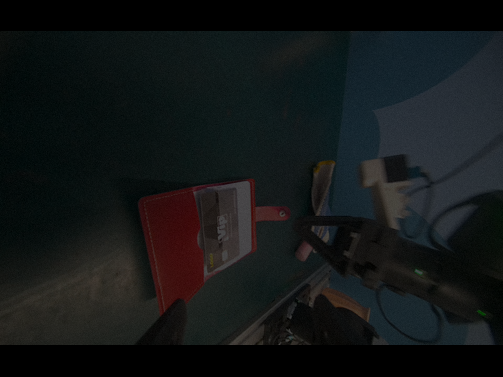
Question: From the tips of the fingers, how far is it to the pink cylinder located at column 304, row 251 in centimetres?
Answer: 32 cm

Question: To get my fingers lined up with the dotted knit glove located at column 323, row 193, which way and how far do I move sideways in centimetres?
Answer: 16 cm right

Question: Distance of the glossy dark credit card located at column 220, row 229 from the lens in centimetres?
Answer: 20 cm

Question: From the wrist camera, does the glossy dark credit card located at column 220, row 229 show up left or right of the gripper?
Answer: left

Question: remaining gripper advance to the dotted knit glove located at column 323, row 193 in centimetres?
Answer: 28 cm

